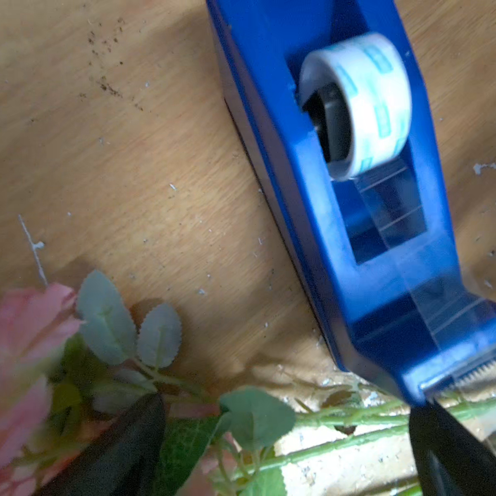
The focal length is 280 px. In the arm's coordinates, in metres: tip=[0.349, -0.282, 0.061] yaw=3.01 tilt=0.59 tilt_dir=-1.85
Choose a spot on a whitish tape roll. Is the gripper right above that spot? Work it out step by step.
Whitish tape roll: pixel (361, 63)
Going straight down, the gripper lands at: (270, 366)
Gap right in the image ≈ 0.021 m
Gap up in the image ≈ 0.097 m
Image right, in the arm's axes = (cos(yaw), sin(yaw)) = (cos(3.01), sin(3.01)) = (-0.991, 0.131)
Image up, in the arm's axes = (-sin(yaw), cos(yaw)) = (-0.131, -0.991)
Move = gap right × image right + gap up × image up = 0.021 × (-0.991, 0.131) + 0.097 × (-0.131, -0.991) = (-0.034, -0.093) m
New position = tip + move = (0.349, -0.282) + (-0.034, -0.093) = (0.315, -0.375) m
Length of the move = √((-0.034)² + (-0.093)²) = 0.099 m
Lined up (within 0.02 m)? 0.099 ≥ 0.02, so no
